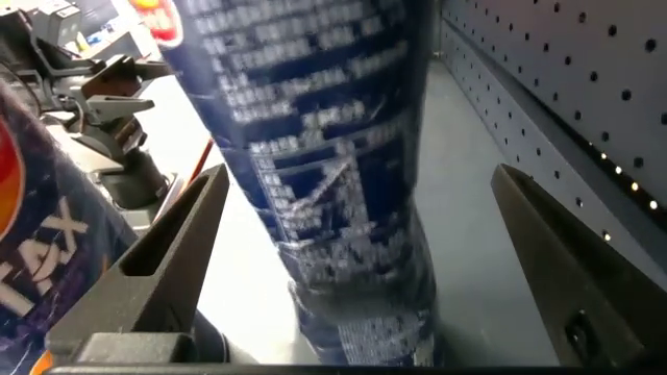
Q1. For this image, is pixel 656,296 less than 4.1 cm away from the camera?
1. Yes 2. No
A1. 2. No

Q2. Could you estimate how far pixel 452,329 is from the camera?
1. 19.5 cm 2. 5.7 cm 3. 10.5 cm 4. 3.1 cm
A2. 1. 19.5 cm

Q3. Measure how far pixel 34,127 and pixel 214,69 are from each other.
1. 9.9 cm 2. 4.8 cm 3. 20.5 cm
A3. 1. 9.9 cm

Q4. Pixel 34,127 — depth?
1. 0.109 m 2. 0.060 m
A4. 1. 0.109 m

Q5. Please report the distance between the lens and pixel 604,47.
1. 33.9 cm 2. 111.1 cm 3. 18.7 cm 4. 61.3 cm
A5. 3. 18.7 cm

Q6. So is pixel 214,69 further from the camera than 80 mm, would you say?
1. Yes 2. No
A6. 2. No

